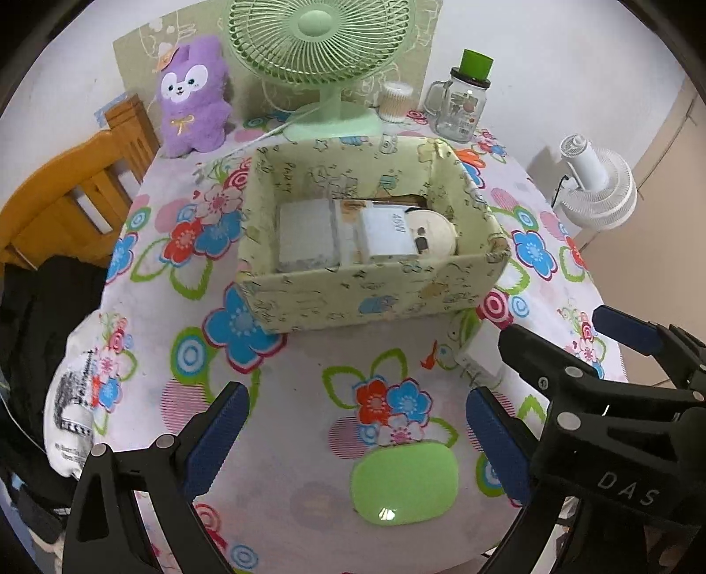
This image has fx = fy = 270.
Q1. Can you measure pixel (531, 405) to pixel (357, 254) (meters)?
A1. ~0.237 meters.

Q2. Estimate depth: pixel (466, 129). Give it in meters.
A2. ~0.377 meters.

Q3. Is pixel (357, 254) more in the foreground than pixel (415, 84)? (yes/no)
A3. Yes.

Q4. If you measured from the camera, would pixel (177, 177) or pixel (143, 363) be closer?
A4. Pixel (143, 363).

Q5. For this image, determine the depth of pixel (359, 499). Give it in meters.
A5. ~0.181 meters.

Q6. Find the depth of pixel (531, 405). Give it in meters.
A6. ~0.227 meters.

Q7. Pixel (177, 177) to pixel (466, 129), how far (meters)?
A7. ~0.500 meters.

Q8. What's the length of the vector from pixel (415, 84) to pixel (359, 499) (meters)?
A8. ~0.669 meters.

